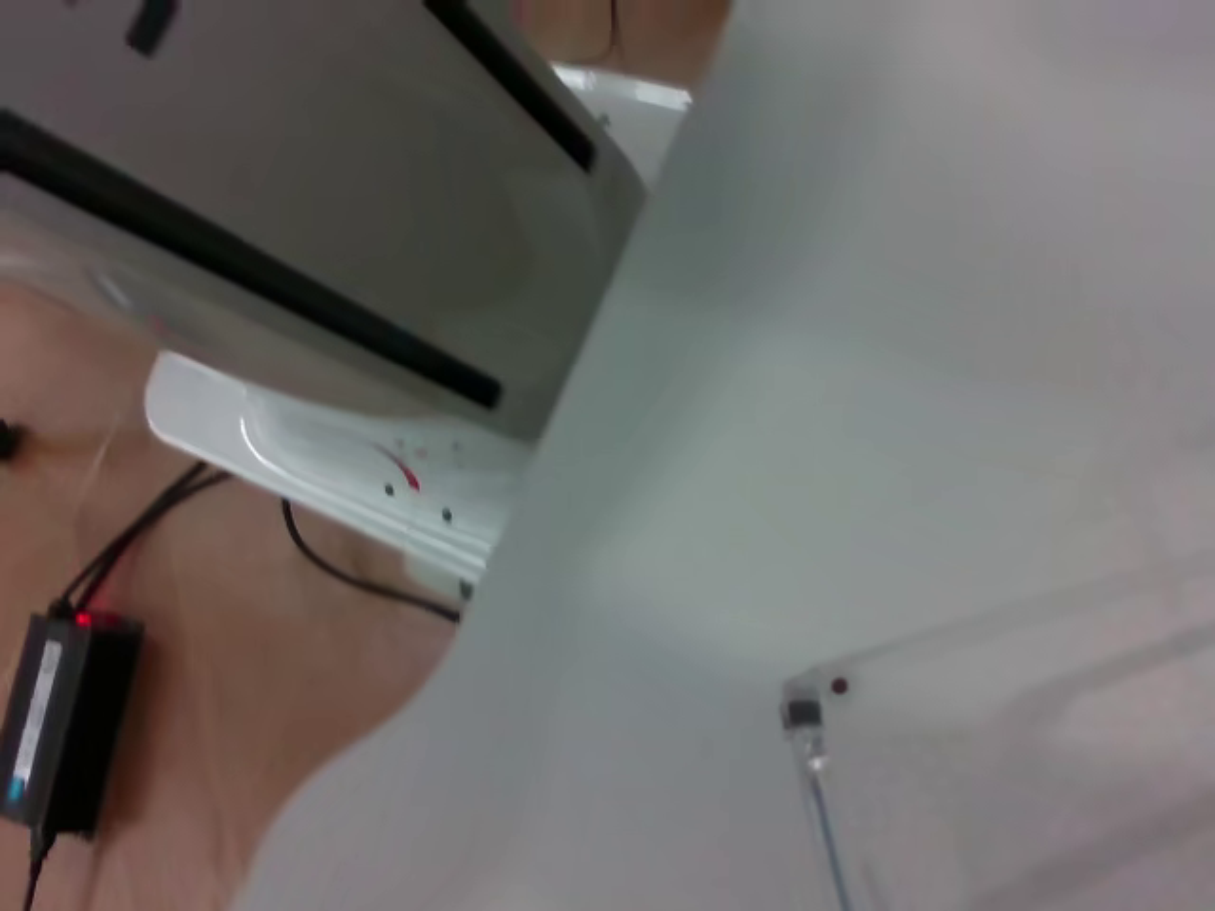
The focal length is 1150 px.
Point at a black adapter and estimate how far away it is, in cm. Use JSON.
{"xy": [57, 731], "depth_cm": 111.2}
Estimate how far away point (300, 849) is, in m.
0.260
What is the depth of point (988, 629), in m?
0.222
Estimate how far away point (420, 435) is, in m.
0.777
